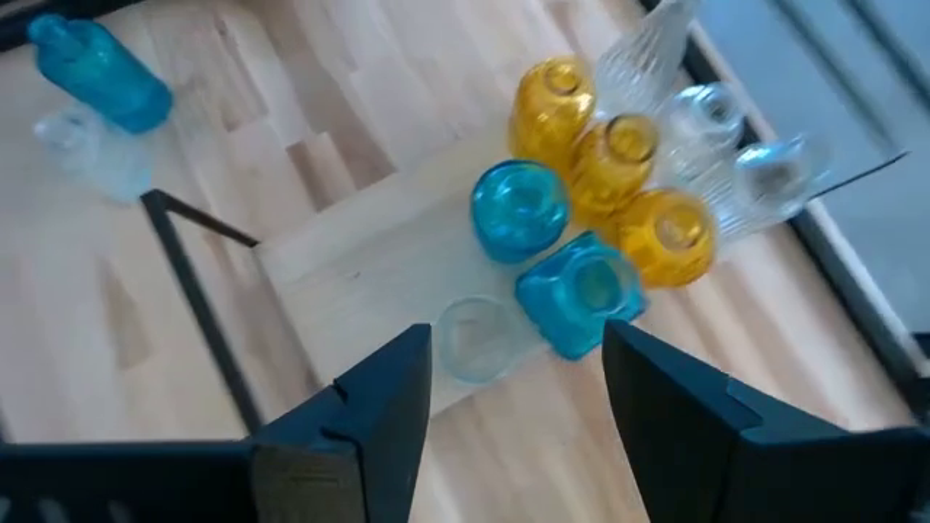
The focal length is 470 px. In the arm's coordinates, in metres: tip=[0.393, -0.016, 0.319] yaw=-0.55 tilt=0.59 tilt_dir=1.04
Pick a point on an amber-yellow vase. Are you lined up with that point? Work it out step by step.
Amber-yellow vase: at (663, 231)
Where the gripper would land: (491, 364)
Offset right in the image ~ 0.113 m
Offset up in the image ~ 0.083 m
Image right, in the arm's axes = (cos(yaw), sin(yaw)) = (cos(-0.55), sin(-0.55)) = (0.853, -0.523)
Image up, in the arm's axes = (-sin(yaw), cos(yaw)) = (0.523, 0.853)
Move = offset right * image right + offset up * image up = 0.113 * (0.853, -0.523) + 0.083 * (0.523, 0.853) = (0.140, 0.012) m
New position = tip + move = (0.393, -0.016) + (0.140, 0.012) = (0.533, -0.004) m
Length of the move = sqrt(0.140**2 + 0.012**2) = 0.141 m
Lined up (within 0.02 m)? 0.141 >= 0.02, so no
